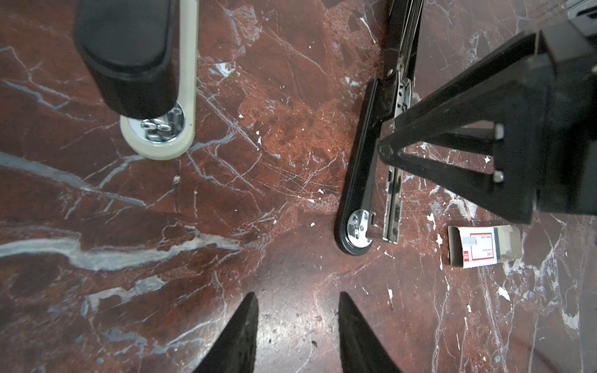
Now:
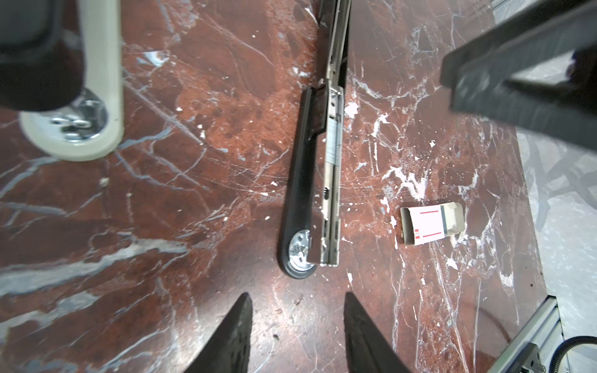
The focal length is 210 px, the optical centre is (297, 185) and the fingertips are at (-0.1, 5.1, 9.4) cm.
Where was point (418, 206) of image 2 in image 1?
[468, 226]
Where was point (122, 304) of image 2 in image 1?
[183, 291]
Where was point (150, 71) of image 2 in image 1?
[219, 81]
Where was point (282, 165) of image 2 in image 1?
[329, 173]
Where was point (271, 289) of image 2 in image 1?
[312, 295]
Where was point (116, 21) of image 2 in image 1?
[195, 36]
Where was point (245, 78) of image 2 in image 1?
[299, 87]
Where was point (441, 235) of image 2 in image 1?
[492, 260]
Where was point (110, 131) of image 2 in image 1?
[186, 134]
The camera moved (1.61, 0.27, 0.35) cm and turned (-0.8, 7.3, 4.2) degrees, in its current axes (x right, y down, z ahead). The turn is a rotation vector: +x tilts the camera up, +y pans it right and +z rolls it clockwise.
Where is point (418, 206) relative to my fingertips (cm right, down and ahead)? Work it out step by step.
Same point in image 1: (468, 226)
Lens distortion: small
Corrected for the turn = (468, 226) rotated by (0.8, -7.3, -4.2) degrees = (429, 209)
Parallax in x = 429 − 418 = 11 px
Pixels from centre = 429 − 297 = 132 px
Depth = (focal length × move right − pixels from centre × move ahead) ÷ parallax = (210 × 1.61 − 132 × 0.35) ÷ 11 = (338.1 − 46.2) ÷ 11 = 291.9 ÷ 11 = 26.5 cm
Right of the camera ≈ 15.4 cm
Down from the camera ≈ 2.4 cm
Offset = (right, down, depth) − fingertips = (15.4, 2.4, 26.5) − (-0.1, 5.1, 9.4) = (15.5, -2.7, 17.1) cm
Between the fingers? no
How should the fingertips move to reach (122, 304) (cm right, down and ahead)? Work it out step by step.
Same point in image 1: (183, 291)
Lens distortion: small
Corrected for the turn = (183, 291) rotated by (0.8, -7.3, -4.2) degrees = (156, 305)
Parallax in x = 156 − 122 = 34 px
Pixels from centre = 156 − 297 = -141 px
Depth = (focal length × move right − pixels from centre × move ahead) ÷ parallax = (210 × 1.61 − (-141) × 0.35) ÷ 34 = (338.1 − (-49.35)) ÷ 34 = 387.45 ÷ 34 = 11.4 cm
Right of the camera ≈ -9.6 cm
Down from the camera ≈ 6.1 cm
Offset = (right, down, depth) − fingertips = (-9.6, 6.1, 11.4) − (-0.1, 5.1, 9.4) = (-9.5, 1.0, 2.0) cm
Between the fingers? no
